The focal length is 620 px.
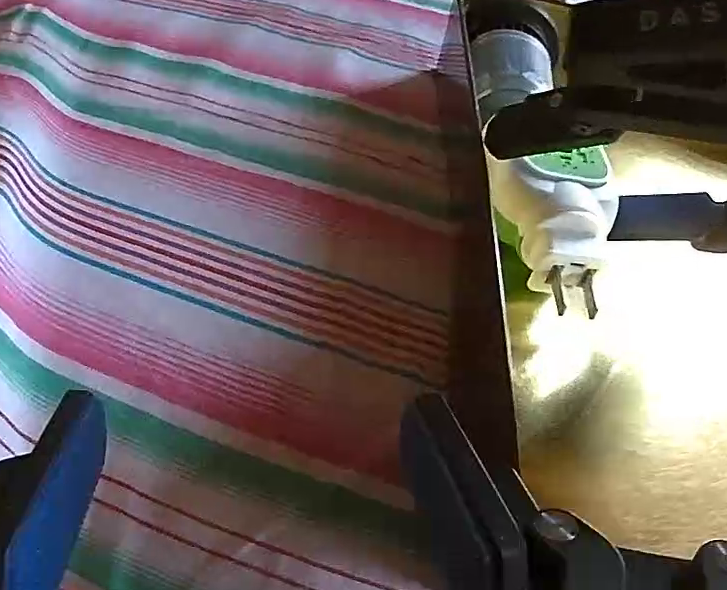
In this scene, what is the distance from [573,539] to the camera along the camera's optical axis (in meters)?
0.076

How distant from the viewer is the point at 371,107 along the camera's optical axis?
11.52 inches

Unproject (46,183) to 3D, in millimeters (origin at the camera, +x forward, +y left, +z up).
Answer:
(227, 130, 45)

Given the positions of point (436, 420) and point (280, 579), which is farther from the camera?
point (280, 579)

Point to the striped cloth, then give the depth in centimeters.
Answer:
(56, 141), 24.2 centimeters

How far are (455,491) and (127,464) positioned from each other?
120 millimetres

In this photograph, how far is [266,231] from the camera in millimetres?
237

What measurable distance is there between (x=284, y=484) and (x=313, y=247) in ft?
0.311

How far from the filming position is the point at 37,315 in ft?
0.630

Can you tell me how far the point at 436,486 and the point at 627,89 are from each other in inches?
4.43

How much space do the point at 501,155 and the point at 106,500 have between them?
166 millimetres

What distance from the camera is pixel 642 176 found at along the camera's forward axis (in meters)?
0.297

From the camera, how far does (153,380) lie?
19.0 centimetres

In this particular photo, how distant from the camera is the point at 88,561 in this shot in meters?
0.153

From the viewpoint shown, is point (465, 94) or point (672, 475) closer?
point (672, 475)

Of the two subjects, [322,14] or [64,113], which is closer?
[64,113]

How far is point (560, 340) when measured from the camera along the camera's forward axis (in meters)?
0.229

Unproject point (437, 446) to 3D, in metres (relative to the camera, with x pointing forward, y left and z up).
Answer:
(0.100, -0.013, -0.025)
